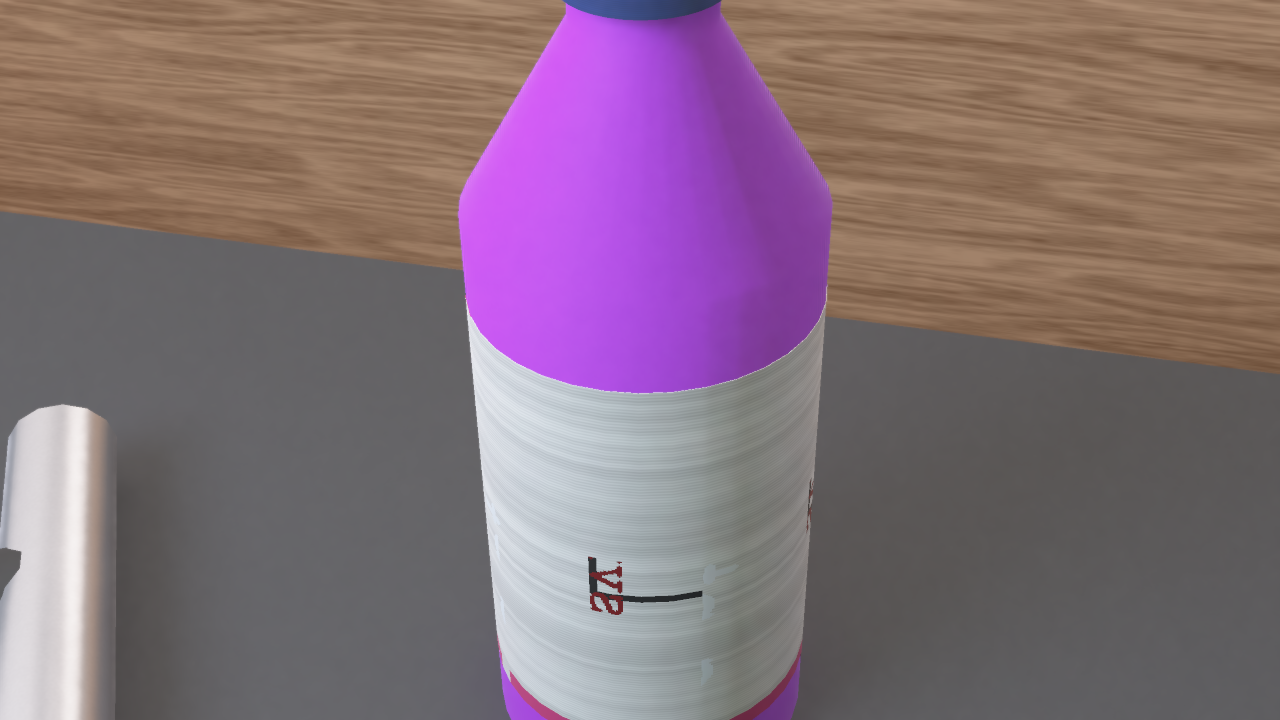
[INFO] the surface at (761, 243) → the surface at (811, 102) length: 0.53 meters.
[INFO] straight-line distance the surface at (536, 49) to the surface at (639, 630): 0.54 meters.
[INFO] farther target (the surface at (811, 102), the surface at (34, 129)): The surface at (34, 129).
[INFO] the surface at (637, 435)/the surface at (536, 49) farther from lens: The surface at (536, 49).
